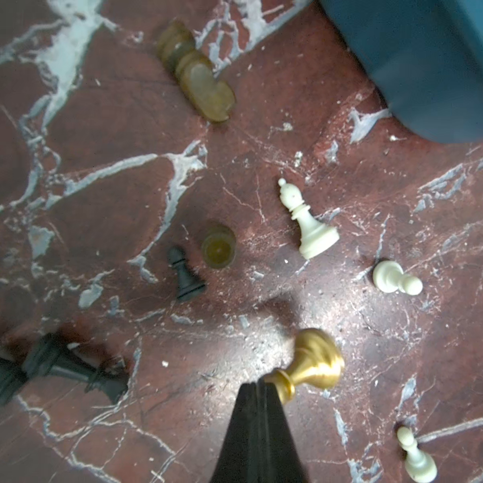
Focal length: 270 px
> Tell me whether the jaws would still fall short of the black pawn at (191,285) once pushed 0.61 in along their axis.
Yes
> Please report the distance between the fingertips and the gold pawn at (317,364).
Distance from the claw tips to the gold pawn at (317,364) is estimated at 2.9 cm.
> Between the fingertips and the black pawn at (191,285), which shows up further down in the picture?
The fingertips are further down in the picture.
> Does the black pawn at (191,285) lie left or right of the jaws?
With the gripper as reference, the black pawn at (191,285) sits to the left.
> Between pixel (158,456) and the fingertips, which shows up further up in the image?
In the image, the fingertips appear further up.
